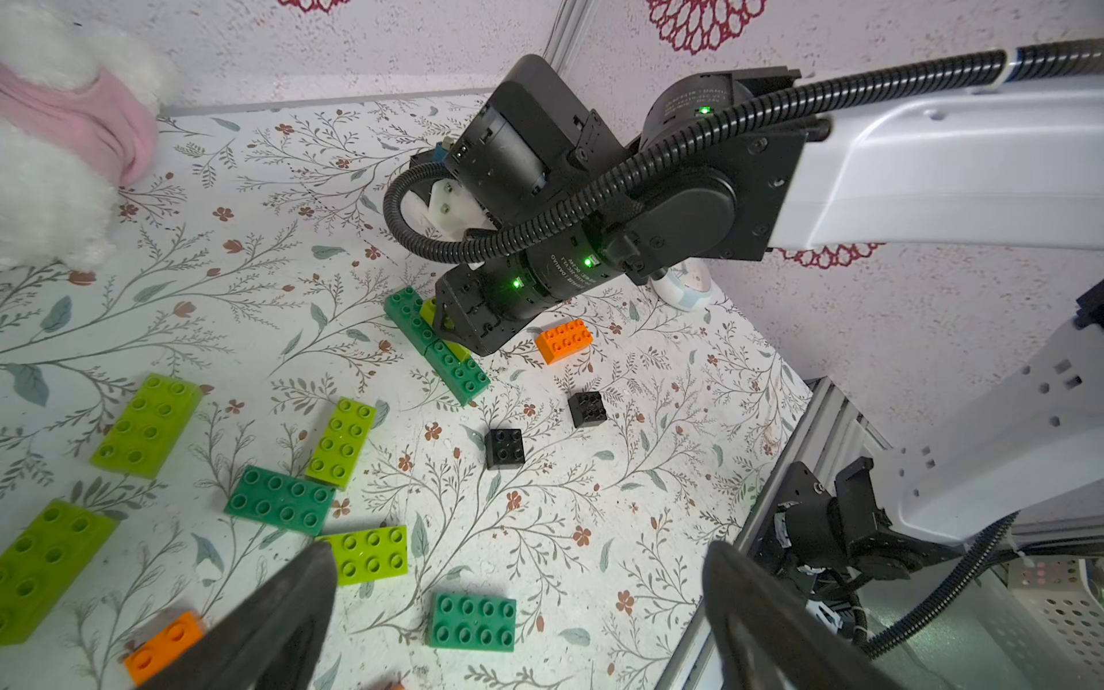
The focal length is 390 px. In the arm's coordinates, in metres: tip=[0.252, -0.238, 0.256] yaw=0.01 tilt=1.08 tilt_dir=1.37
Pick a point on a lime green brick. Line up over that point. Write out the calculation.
Lime green brick: at (370, 554)
Where the gripper would land: (404, 593)
Offset right in the image: about -0.031 m
Offset up in the image: about 0.022 m
Image right, in the arm's axes = (cos(yaw), sin(yaw)) = (cos(0.01), sin(0.01)) = (1.000, 0.010)
Image up, in the arm's axes = (-sin(yaw), cos(yaw)) = (-0.010, 1.000)
Move = offset right * image right + offset up * image up = -0.031 * (1.000, 0.010) + 0.022 * (-0.010, 1.000) = (-0.031, 0.022) m
Goal = tip + move = (0.252, -0.238) + (-0.031, 0.022) = (0.221, -0.216) m
Length of the move = sqrt((-0.031)^2 + 0.022^2) = 0.038 m
Already lined up (within 0.02 m)? 0.038 >= 0.02, so no
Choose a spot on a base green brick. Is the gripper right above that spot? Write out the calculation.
Base green brick: at (140, 441)
Where the gripper would land: (404, 593)
Offset right in the image: about -0.194 m
Offset up in the image: about 0.083 m
Image right, in the arm's axes = (cos(yaw), sin(yaw)) = (cos(0.01), sin(0.01)) = (1.000, 0.010)
Image up, in the arm's axes = (-sin(yaw), cos(yaw)) = (-0.010, 1.000)
Move = offset right * image right + offset up * image up = -0.194 * (1.000, 0.010) + 0.083 * (-0.010, 1.000) = (-0.195, 0.081) m
Goal = tip + move = (0.252, -0.238) + (-0.195, 0.081) = (0.057, -0.157) m
Length of the move = sqrt((-0.195)^2 + 0.081^2) = 0.211 m
Lined up (within 0.02 m)? 0.211 >= 0.02, so no
